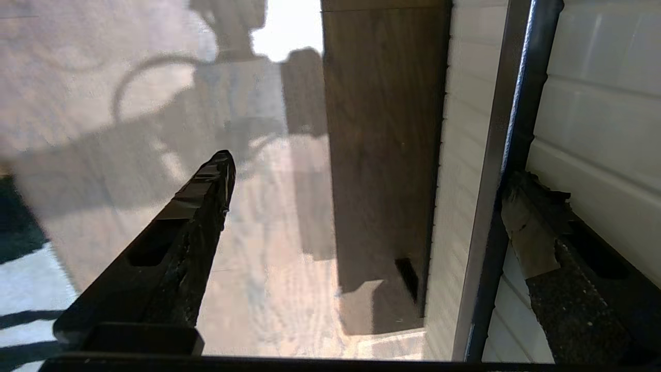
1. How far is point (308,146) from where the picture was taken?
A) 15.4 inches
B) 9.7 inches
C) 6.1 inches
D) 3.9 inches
A
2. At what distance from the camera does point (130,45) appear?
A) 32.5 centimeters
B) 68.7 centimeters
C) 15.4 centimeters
A
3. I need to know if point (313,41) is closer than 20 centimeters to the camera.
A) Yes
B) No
B
